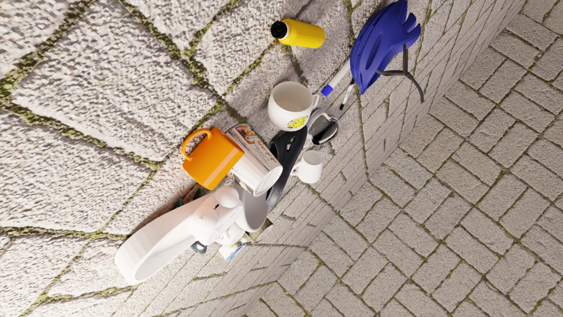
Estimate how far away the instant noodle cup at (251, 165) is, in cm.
86.8
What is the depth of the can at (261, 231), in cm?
137.3
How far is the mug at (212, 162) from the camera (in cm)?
76.8
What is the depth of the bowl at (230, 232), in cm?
124.5
